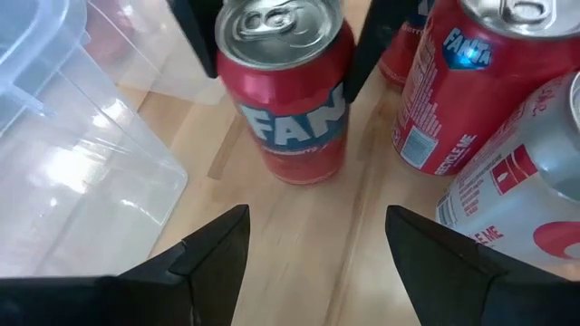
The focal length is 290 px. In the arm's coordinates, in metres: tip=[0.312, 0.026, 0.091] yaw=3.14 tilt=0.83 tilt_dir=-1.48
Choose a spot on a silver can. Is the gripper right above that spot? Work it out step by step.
Silver can: at (520, 196)
Where the gripper would land: (322, 260)
Gap right in the picture ≈ 0.076 m
Gap up in the picture ≈ 0.007 m
Picture right, in the arm's axes = (cos(yaw), sin(yaw)) = (cos(3.14), sin(3.14)) = (-1.000, 0.002)
Picture up, in the arm's axes = (-sin(yaw), cos(yaw)) = (-0.002, -1.000)
Move = gap right × picture right + gap up × picture up = 0.076 × (-1.000, 0.002) + 0.007 × (-0.002, -1.000) = (-0.076, -0.007) m
Goal = tip + move = (0.312, 0.026) + (-0.076, -0.007) = (0.236, 0.019) m
Length of the move = √((-0.076)² + (-0.007)²) = 0.076 m
Lined up (within 0.02 m)? 0.076 ≥ 0.02, so no
